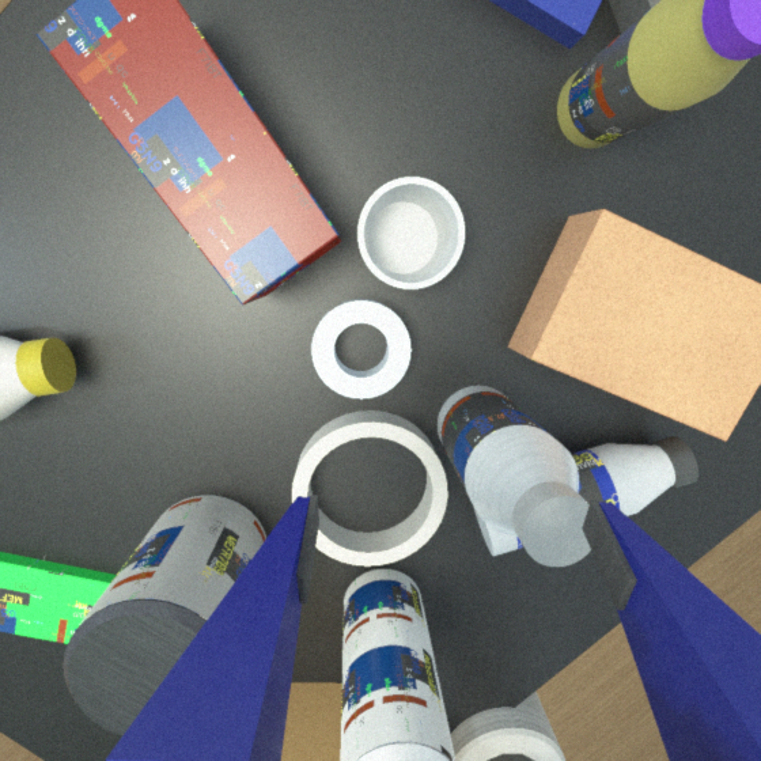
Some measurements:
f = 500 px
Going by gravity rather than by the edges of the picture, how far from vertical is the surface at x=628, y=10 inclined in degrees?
0

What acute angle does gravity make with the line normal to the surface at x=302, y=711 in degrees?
90

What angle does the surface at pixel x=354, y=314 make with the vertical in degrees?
90

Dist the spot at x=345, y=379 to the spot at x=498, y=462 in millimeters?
107

